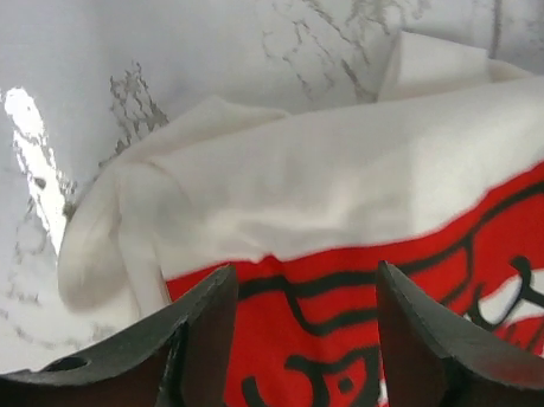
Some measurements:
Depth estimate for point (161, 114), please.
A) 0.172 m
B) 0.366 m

A

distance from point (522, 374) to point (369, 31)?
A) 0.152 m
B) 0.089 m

A

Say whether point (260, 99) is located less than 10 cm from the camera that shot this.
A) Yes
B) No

B

